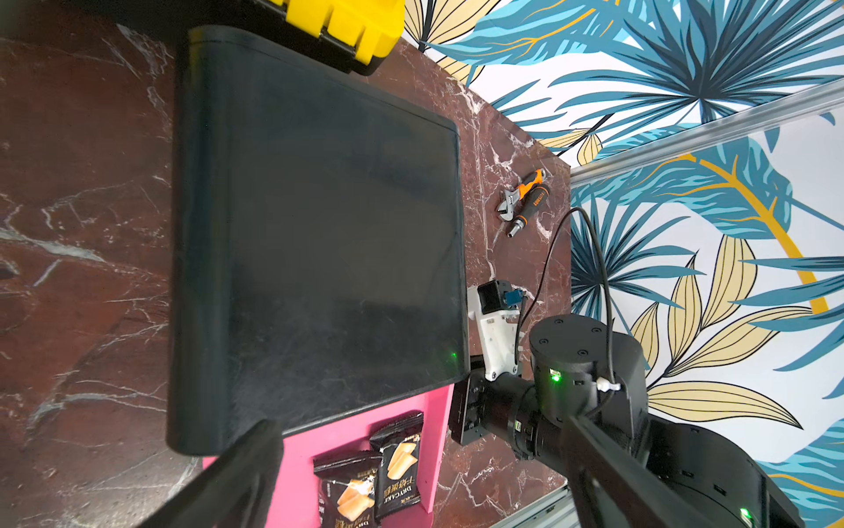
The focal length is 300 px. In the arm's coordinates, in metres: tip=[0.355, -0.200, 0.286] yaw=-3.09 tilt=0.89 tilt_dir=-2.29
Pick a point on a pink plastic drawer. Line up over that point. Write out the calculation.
Pink plastic drawer: at (294, 497)
Where the gripper would land: (318, 380)
Error right in the image ~ 0.017 m (measured parallel to the ground, though from here the point appears left of the landing spot)
Error up in the image ~ -0.096 m
Image right, in the arm's axes = (cos(yaw), sin(yaw)) = (cos(-3.09), sin(-3.09)) = (-0.999, -0.052)
Image up, in the arm's axes = (-sin(yaw), cos(yaw)) = (0.052, -0.999)
Move = error right * image right + error up * image up = 0.017 * (-0.999, -0.052) + (-0.096) * (0.052, -0.999) = (-0.022, 0.095) m
New position = tip + move = (0.355, -0.200) + (-0.022, 0.095) = (0.333, -0.105) m
Length of the move = sqrt((-0.022)**2 + 0.095**2) = 0.098 m
Lined up before moving (within 0.02 m)? 0.098 >= 0.02, so no
